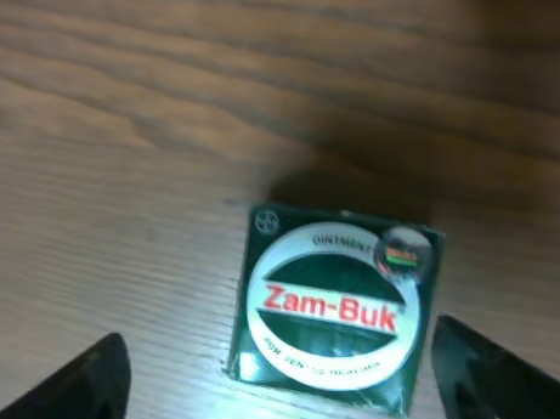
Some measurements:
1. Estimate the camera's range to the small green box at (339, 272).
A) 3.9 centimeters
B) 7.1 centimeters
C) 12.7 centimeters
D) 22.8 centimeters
C
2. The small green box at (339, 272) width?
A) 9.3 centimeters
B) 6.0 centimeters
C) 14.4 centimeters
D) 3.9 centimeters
B
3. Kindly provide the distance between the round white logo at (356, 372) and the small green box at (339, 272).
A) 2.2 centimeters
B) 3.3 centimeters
B
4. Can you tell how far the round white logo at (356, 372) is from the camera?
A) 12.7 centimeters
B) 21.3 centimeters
A
